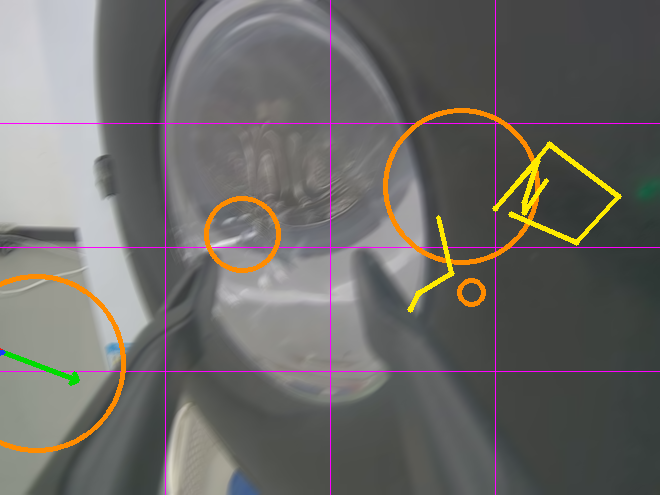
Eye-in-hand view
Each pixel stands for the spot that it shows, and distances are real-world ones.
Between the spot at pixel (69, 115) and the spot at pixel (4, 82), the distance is 71.1 centimetres.
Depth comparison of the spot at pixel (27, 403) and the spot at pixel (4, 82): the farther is the spot at pixel (4, 82).
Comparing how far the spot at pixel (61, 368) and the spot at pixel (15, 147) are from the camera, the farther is the spot at pixel (15, 147).
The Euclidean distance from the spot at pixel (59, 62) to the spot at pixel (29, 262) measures 85.8 centimetres.
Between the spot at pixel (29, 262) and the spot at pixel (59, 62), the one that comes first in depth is the spot at pixel (59, 62).
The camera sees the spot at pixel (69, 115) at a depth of 35.0 centimetres.
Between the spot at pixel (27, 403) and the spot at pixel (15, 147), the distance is 70.4 centimetres.
